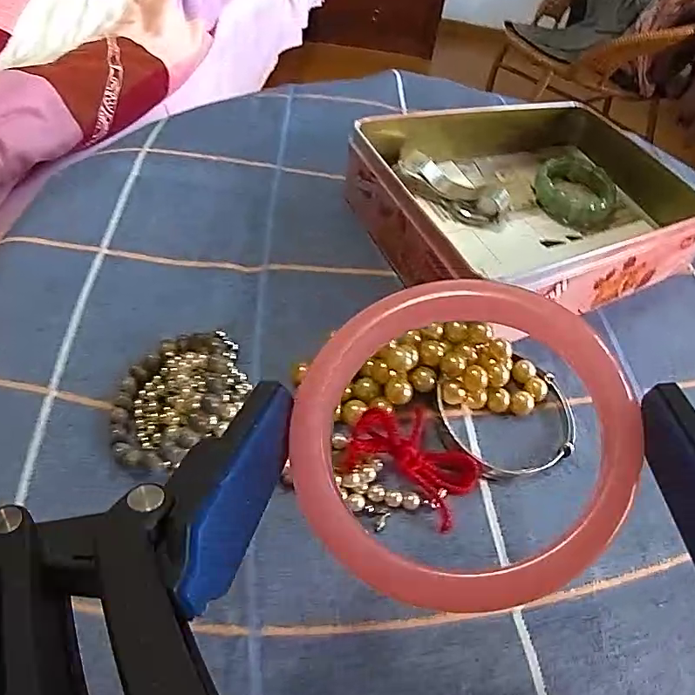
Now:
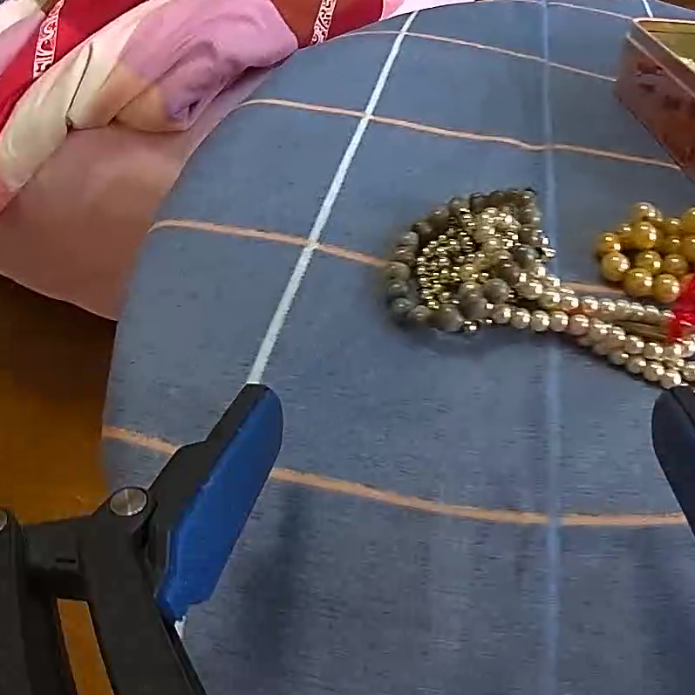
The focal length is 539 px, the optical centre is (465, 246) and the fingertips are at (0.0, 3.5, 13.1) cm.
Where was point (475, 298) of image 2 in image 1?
[169, 445]
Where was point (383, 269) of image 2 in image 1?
[109, 413]
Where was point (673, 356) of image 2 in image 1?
[354, 482]
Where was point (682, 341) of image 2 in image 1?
[362, 469]
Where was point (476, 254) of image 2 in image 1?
[177, 398]
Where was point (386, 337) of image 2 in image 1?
[113, 477]
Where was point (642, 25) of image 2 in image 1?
[362, 129]
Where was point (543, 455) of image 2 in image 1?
[242, 577]
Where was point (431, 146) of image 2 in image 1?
[157, 278]
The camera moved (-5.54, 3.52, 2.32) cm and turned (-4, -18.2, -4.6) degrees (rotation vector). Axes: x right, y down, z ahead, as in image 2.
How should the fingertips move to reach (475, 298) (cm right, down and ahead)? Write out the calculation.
Match in image 1: (169, 445)
Lens distortion: too large to triangulate
Estimated depth ≈ 17.3 cm
Right of the camera = (x − centre x) × depth ÷ focal length = (475 − 465) × 17.3 ÷ 539 = 0.3 cm
Down from the camera = (y − centre y) × depth ÷ focal length = (298 − 246) × 17.3 ÷ 539 = 1.7 cm
Offset = (right, down, depth) − fingertips = (0.3, 1.7, 17.3) − (0.0, 3.5, 13.1) = (0.3, -1.8, 4.2) cm
Between the fingers? no
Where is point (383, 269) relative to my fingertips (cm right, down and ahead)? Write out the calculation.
Match in image 1: (109, 413)
Lens distortion: too large to triangulate
Estimated depth ≈ 18.7 cm
Right of the camera = (x − centre x) × depth ÷ focal length = (383 − 465) × 18.7 ÷ 539 = -2.8 cm
Down from the camera = (y − centre y) × depth ÷ focal length = (269 − 246) × 18.7 ÷ 539 = 0.8 cm
Offset = (right, down, depth) − fingertips = (-2.8, 0.8, 18.7) − (0.0, 3.5, 13.1) = (-2.8, -2.7, 5.6) cm
Between the fingers? no
